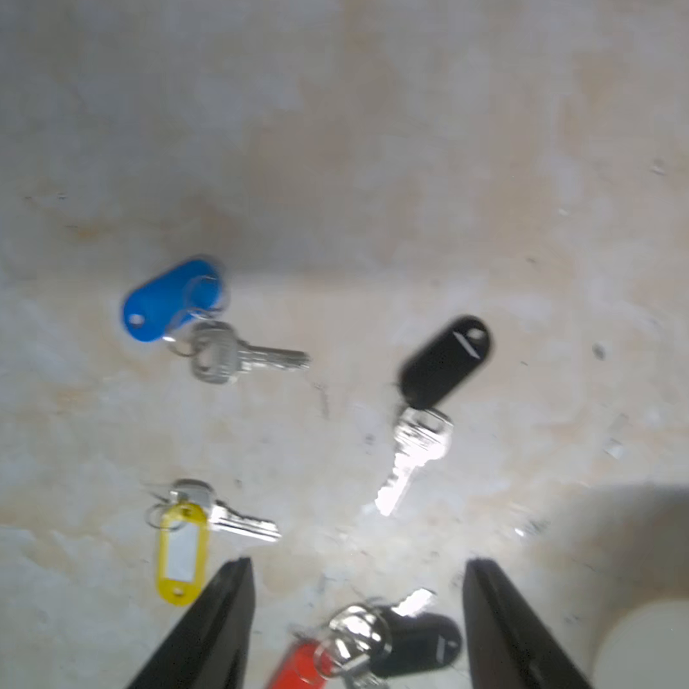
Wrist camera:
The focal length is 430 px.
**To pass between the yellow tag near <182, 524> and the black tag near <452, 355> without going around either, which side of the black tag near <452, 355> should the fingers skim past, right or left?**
Left.

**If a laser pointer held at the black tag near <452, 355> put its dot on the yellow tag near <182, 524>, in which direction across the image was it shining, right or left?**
Left.

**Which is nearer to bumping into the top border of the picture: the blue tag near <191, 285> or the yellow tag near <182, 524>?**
The blue tag.

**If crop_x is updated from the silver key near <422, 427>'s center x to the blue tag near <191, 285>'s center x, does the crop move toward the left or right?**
Left.

